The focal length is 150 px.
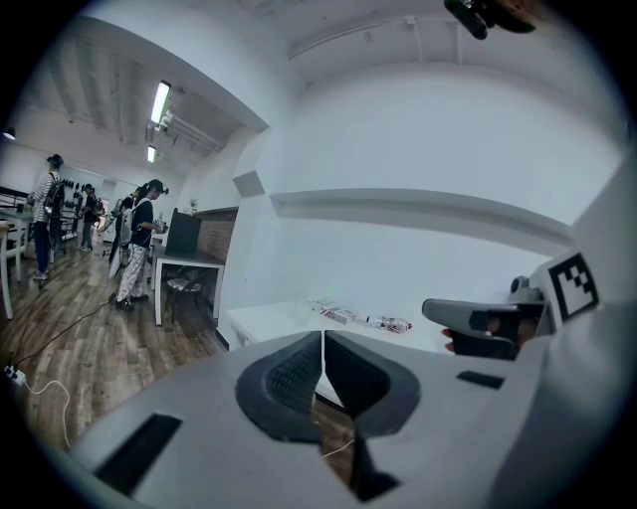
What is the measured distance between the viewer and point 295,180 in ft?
3.466

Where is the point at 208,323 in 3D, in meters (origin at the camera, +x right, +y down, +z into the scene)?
(-1.343, 0.849, 1.484)

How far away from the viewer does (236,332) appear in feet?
1.736

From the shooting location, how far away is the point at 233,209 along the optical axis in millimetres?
1647

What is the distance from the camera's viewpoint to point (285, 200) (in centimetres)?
124.3

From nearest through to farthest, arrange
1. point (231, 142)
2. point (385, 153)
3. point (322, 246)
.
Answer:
point (385, 153) → point (322, 246) → point (231, 142)

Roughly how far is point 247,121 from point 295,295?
5.363ft

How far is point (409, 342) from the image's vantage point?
1.904ft

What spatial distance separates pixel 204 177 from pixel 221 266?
2.512 meters

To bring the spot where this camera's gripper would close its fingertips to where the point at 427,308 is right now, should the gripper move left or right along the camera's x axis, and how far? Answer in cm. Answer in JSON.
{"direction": "right", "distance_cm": 12.5}

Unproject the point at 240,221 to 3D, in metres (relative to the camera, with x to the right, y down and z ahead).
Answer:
(-0.749, -0.313, 1.315)

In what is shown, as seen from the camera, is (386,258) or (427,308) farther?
(386,258)

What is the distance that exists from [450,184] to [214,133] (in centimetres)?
380.8

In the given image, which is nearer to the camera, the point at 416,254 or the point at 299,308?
the point at 299,308

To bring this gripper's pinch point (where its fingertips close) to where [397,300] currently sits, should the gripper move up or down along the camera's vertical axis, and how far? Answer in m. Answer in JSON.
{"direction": "down", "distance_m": 0.207}

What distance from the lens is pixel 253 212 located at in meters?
1.222

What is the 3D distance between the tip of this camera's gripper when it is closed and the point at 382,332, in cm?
71.6

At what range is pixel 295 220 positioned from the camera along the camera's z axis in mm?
1209

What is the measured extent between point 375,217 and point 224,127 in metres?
3.449

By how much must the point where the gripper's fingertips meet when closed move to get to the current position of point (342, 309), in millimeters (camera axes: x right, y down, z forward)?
(126, 263, 705)

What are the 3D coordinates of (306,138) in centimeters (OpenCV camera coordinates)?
(-11.0, -97.6, 108.1)

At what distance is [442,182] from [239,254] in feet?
4.962

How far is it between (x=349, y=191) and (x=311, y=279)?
2.114ft

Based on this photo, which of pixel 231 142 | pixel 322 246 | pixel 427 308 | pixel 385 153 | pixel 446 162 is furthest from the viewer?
pixel 231 142

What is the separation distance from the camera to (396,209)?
0.816 meters

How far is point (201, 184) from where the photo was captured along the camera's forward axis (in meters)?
2.640

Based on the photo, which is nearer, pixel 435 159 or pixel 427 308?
pixel 427 308
